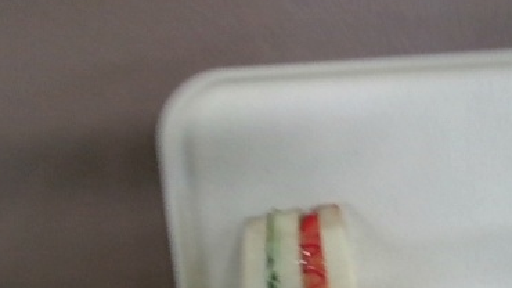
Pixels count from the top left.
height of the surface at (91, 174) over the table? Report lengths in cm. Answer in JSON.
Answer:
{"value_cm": 0}
